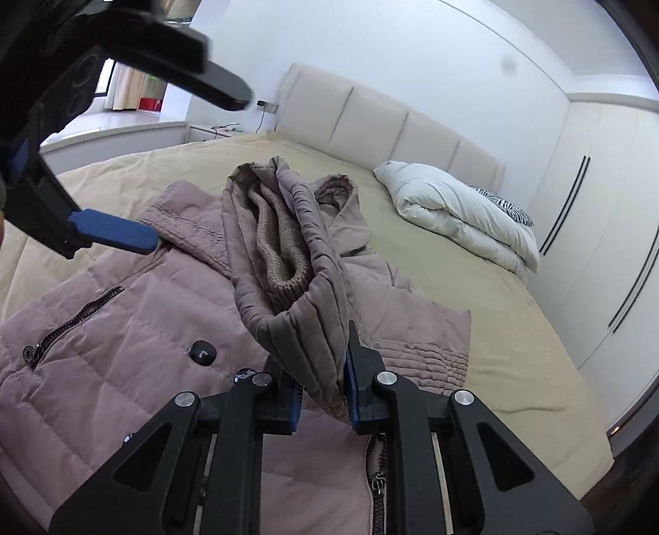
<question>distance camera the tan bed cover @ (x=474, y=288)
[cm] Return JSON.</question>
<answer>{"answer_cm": 72.3}</answer>
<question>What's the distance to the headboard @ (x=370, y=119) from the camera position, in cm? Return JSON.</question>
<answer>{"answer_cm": 157.7}</answer>
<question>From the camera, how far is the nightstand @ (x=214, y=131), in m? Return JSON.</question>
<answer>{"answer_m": 1.621}</answer>
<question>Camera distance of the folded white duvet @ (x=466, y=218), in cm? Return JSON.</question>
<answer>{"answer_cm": 101.5}</answer>
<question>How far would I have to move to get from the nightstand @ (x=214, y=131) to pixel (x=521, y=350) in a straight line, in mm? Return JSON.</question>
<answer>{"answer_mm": 2152}</answer>
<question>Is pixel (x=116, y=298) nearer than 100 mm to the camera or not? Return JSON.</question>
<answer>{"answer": false}</answer>
